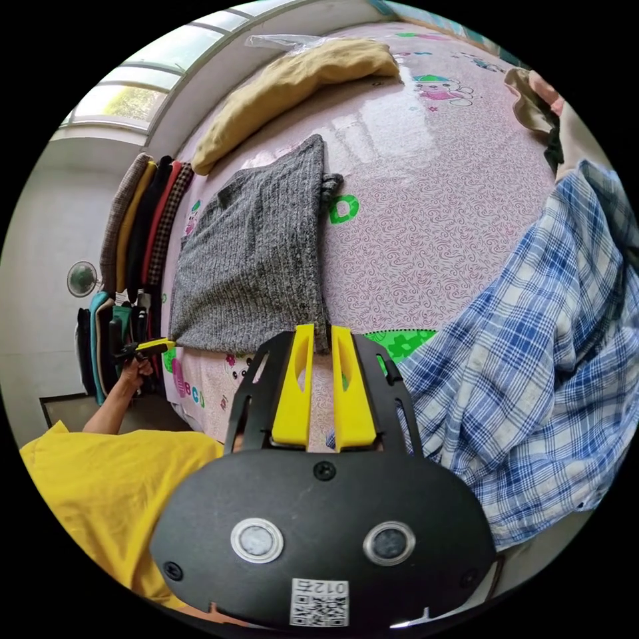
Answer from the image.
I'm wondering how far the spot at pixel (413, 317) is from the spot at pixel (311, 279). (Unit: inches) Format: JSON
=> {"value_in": 4.9}
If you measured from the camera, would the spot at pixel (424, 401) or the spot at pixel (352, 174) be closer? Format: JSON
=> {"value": "spot at pixel (424, 401)"}
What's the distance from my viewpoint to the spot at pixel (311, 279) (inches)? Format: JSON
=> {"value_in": 8.6}
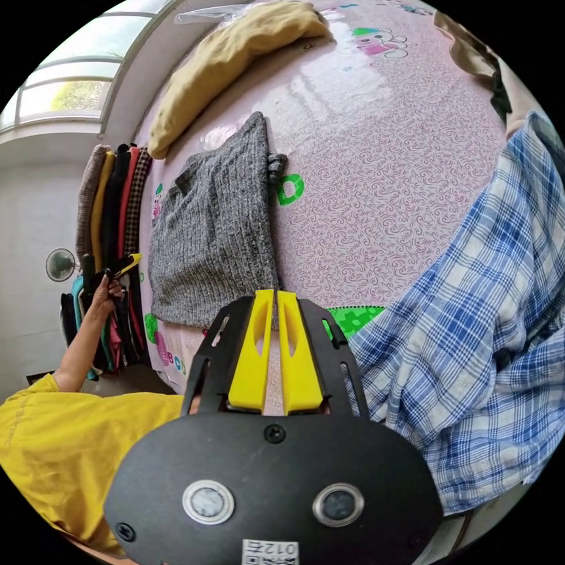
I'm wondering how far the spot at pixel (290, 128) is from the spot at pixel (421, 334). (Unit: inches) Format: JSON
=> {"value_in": 12.3}
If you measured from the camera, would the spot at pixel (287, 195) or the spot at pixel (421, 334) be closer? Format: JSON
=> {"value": "spot at pixel (421, 334)"}
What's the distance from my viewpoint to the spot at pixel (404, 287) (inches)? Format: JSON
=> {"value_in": 6.6}
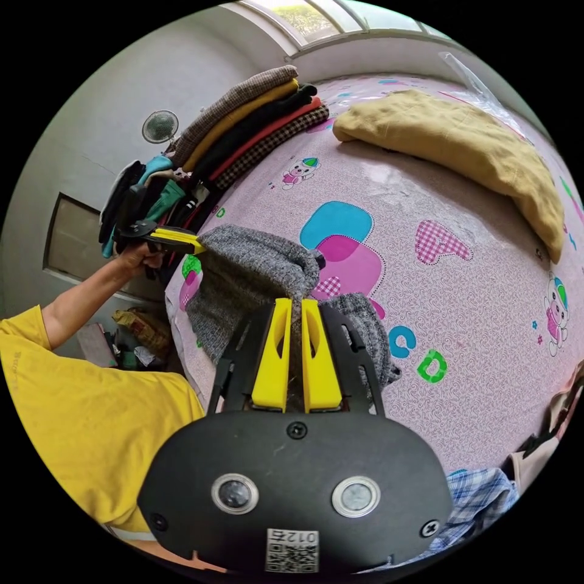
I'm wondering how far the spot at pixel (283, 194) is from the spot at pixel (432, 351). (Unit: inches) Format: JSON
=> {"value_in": 21.0}
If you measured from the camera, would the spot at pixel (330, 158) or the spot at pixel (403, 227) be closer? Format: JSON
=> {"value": "spot at pixel (403, 227)"}
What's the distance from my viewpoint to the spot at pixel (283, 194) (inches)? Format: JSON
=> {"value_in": 18.3}
